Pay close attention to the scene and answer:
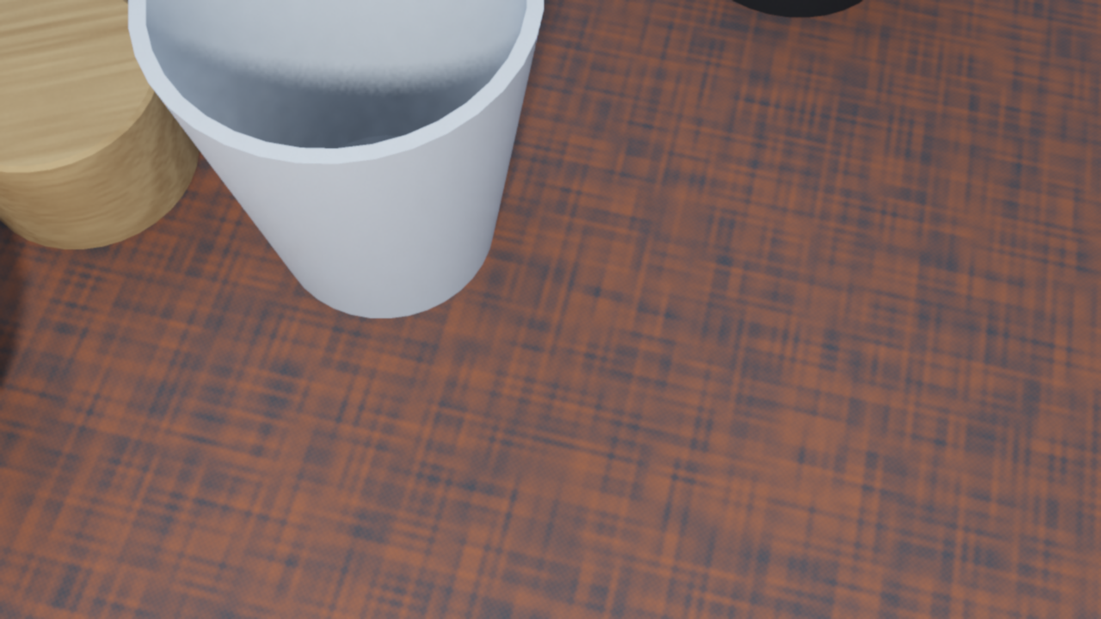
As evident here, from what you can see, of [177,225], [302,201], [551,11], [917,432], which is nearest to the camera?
[302,201]

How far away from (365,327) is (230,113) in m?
0.058

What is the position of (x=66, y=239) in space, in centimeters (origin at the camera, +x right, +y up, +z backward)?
(-11.4, 1.6, -26.8)

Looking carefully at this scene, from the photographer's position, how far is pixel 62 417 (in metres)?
0.255

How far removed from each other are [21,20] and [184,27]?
0.065 meters

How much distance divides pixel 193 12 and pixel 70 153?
4.7cm

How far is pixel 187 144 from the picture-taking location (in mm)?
276

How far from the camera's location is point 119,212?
265 mm

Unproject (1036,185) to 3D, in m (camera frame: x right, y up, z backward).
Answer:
(0.122, 0.031, -0.287)

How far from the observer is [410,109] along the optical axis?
27.7 cm

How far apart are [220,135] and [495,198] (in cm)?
6.7

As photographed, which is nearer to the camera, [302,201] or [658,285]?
[302,201]

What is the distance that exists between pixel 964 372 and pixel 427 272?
0.125 m

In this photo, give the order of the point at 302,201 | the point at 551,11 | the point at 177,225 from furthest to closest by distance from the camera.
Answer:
the point at 551,11 > the point at 177,225 > the point at 302,201

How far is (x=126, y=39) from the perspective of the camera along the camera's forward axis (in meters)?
0.258

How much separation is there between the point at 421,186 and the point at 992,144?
0.532ft

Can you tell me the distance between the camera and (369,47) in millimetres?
261

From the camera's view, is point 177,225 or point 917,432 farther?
point 177,225

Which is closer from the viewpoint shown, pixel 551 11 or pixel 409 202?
pixel 409 202

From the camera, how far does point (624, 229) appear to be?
0.279 m

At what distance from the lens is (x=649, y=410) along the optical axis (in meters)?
0.258

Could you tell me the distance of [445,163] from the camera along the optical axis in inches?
7.96

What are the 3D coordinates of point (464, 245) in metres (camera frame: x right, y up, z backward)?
(-0.018, 0.014, -0.246)
